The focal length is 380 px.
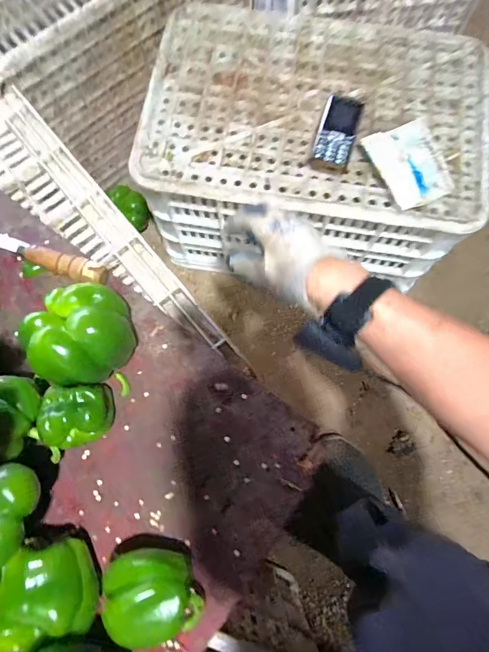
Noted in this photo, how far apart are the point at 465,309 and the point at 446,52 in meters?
0.45

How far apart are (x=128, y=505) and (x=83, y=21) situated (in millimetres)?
637

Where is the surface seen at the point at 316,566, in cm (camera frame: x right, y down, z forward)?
(12.8, 42.8, 68.4)

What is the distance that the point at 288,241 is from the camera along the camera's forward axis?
36.8 cm

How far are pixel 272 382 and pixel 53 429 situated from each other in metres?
0.47

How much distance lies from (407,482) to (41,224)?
705 millimetres

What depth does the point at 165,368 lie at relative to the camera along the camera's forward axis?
404 mm

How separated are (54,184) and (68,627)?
0.46m

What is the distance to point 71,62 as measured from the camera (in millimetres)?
580

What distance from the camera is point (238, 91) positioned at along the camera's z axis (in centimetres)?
58.2

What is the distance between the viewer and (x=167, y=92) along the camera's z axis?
586 millimetres

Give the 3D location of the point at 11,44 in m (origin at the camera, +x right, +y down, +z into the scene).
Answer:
(-0.326, -0.394, 0.537)

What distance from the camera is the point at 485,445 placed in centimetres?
29.4

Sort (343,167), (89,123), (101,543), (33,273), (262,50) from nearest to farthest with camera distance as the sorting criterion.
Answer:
(101,543) < (33,273) < (343,167) < (262,50) < (89,123)

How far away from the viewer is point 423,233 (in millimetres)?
579

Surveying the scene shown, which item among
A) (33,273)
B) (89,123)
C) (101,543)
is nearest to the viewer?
(101,543)

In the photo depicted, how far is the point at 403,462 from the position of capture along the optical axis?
70.3 cm

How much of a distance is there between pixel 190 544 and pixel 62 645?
119mm

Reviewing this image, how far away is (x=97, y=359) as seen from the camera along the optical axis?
1.154 ft

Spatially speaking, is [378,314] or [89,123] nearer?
[378,314]

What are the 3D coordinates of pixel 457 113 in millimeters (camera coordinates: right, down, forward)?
(325, -325, 586)

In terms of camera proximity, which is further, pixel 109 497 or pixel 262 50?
pixel 262 50

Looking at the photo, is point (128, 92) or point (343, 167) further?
point (128, 92)
